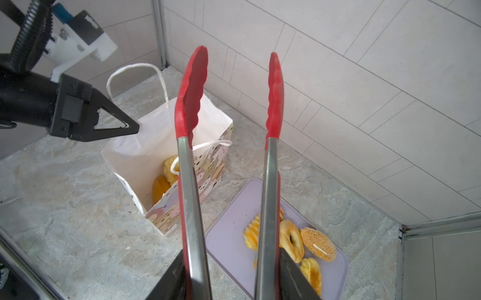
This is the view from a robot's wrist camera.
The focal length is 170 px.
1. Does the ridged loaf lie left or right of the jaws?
right
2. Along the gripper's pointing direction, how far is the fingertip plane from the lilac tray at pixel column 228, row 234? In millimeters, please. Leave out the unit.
281
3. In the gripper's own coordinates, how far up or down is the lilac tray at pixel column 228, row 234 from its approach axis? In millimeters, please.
down by 300
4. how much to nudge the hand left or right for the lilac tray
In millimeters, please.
left by 4
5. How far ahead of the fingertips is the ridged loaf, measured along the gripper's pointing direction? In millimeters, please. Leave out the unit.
264
